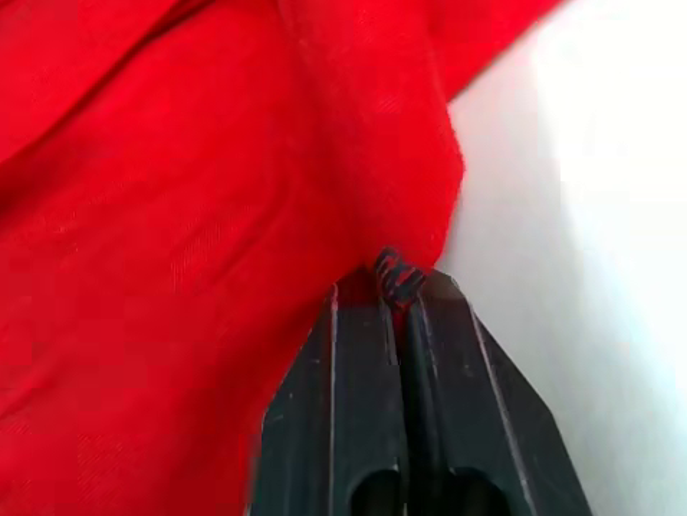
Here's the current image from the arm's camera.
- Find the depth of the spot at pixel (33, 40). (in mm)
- 135 mm
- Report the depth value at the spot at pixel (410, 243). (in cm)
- 9 cm
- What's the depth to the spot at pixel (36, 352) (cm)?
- 12 cm
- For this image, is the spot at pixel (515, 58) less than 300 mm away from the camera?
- Yes
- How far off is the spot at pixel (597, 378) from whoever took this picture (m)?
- 0.09 m
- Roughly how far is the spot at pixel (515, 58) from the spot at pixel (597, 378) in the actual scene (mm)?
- 63 mm
